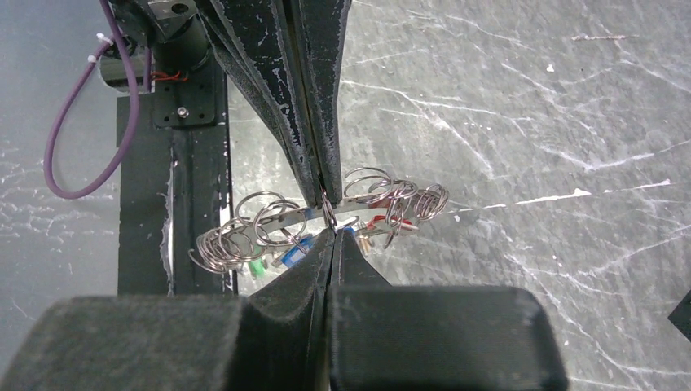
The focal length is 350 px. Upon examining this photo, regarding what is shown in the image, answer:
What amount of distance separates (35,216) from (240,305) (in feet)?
1.577

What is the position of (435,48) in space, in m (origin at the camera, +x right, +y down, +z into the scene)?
(0.114, -0.198, 0.479)

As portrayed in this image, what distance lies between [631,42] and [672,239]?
0.286 metres

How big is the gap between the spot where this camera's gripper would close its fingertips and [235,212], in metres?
0.277

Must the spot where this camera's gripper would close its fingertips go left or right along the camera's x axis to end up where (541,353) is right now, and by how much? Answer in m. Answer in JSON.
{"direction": "right", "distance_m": 0.022}

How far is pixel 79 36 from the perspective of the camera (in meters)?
0.442

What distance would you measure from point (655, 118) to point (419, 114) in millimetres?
327

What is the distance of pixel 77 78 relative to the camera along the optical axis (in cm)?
42.6

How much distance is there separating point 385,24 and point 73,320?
0.519 m

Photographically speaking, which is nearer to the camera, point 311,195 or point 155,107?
point 311,195

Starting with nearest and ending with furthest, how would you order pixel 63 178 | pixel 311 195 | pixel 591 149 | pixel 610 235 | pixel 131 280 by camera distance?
pixel 311 195 → pixel 131 280 → pixel 63 178 → pixel 610 235 → pixel 591 149

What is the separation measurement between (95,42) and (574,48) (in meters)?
0.641

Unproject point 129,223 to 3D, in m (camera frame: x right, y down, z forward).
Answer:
(-0.243, 0.032, 0.383)

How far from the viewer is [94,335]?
0.031 meters

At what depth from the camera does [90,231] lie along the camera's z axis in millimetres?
379

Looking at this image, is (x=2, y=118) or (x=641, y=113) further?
(x=641, y=113)

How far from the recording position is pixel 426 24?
1.601ft

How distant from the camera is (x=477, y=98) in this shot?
1.514 feet

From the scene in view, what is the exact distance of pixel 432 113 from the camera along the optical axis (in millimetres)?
450

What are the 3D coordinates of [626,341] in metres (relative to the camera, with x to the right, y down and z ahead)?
(0.306, 0.165, 0.390)

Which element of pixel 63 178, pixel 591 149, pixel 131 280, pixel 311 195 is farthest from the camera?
pixel 591 149

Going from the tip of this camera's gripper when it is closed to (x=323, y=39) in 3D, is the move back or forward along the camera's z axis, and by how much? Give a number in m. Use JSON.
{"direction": "back", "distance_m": 0.049}

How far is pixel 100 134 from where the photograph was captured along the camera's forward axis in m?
0.409

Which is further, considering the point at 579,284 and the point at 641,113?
the point at 641,113

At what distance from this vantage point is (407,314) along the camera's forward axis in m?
0.033

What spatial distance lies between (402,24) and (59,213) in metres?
0.477

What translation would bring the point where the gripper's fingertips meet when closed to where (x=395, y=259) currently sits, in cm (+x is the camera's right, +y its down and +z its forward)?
(5.5, 5.5, 24.7)
